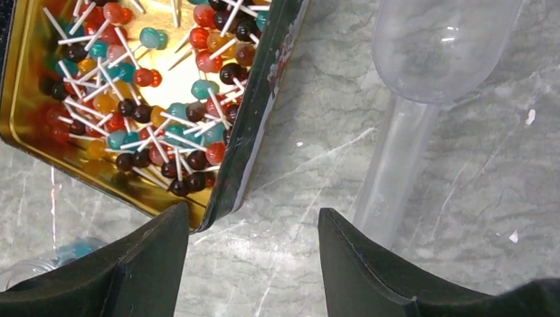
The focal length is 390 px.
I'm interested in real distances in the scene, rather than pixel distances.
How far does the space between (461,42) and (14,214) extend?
1.244 ft

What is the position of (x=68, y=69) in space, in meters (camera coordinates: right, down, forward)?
(-0.154, -0.065, 0.280)

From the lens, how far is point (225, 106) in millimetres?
252

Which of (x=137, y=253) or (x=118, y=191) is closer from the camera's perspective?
(x=137, y=253)

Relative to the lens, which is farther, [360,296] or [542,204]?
[542,204]

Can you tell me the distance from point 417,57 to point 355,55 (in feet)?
0.116

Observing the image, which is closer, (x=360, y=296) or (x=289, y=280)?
(x=360, y=296)

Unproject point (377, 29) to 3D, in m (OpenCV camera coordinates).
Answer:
(0.056, -0.075, 0.230)

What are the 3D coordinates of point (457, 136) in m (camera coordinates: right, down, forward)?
(0.101, -0.013, 0.226)

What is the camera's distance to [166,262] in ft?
0.381

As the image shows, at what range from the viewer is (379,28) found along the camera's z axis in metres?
0.231

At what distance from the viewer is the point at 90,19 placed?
0.899 feet

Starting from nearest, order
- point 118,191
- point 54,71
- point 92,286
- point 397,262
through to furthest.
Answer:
1. point 92,286
2. point 397,262
3. point 118,191
4. point 54,71

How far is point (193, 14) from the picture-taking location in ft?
0.856

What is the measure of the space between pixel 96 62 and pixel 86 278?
24.3cm

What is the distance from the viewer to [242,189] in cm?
26.2

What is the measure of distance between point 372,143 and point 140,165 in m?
0.158

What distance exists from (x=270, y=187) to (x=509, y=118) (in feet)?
0.477

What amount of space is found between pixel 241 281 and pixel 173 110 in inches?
5.07

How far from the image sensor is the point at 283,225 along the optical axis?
264mm

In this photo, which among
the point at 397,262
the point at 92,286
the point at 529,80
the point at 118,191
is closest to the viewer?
the point at 92,286

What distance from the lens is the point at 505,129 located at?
219 mm

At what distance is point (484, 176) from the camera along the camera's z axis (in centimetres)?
22.4
